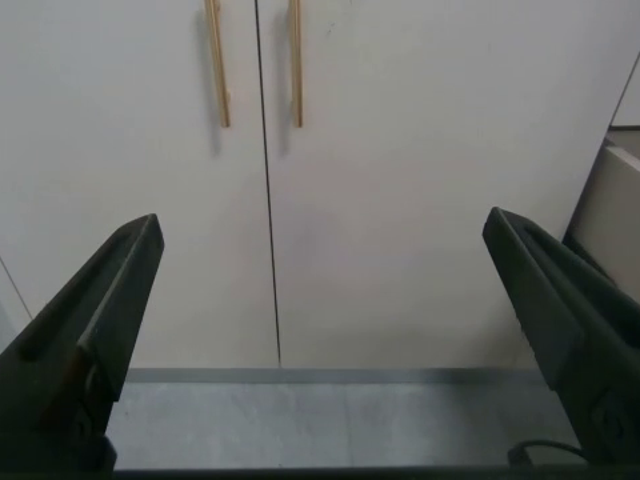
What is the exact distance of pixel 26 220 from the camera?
0.552m

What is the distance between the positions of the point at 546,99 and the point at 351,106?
22.2cm

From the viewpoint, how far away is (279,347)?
74.2cm

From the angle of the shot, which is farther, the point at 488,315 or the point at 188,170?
the point at 488,315

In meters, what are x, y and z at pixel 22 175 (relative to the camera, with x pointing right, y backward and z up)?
(-0.370, -0.514, 0.080)

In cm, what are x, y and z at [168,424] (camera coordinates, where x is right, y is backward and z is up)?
(-28.4, -78.9, -34.5)

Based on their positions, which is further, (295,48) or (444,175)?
(444,175)

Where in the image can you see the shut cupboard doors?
[275,160]

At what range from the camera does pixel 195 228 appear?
1.915 feet

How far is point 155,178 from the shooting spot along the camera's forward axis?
0.534 m

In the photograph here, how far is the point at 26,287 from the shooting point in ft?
2.025

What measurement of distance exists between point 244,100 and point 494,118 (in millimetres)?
289

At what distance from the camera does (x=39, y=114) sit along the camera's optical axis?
1.555 ft

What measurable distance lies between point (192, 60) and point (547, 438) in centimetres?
85.7

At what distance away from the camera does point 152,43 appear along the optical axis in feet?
1.451

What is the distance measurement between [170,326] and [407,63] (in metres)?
0.520

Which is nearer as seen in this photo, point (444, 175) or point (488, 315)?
point (444, 175)

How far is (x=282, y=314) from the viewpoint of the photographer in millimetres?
695
